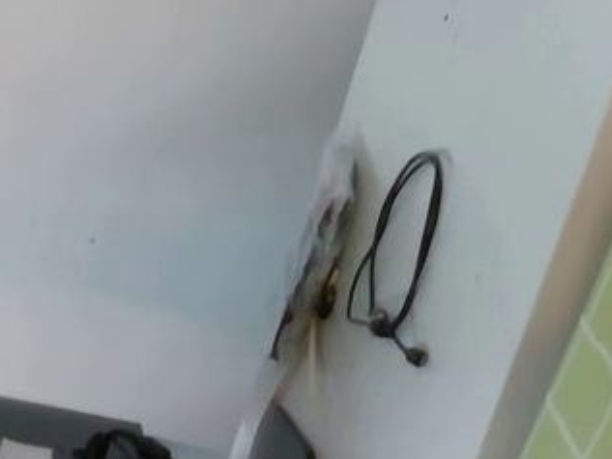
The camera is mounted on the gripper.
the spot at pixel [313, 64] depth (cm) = 163.6
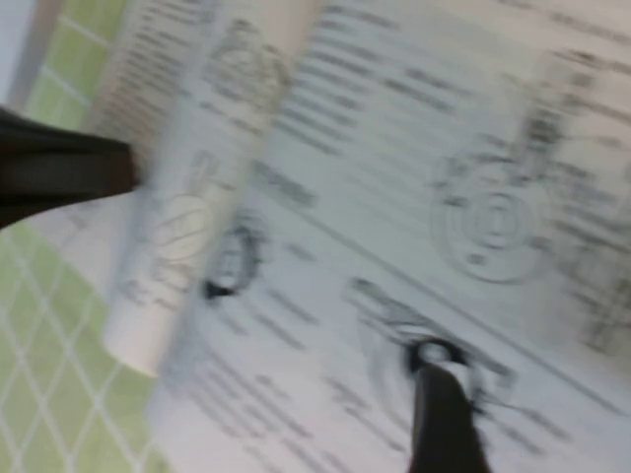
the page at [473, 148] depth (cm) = 16.3
